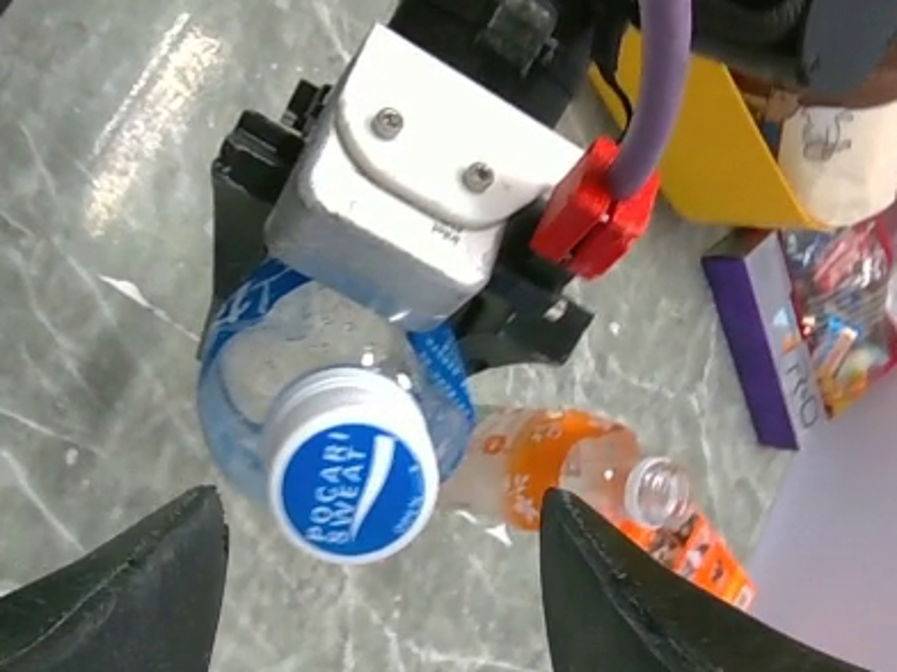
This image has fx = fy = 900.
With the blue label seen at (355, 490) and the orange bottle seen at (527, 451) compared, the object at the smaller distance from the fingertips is the blue label.
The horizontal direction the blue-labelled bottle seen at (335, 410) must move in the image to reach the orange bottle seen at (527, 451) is right.
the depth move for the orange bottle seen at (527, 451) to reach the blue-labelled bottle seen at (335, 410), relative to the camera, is closer
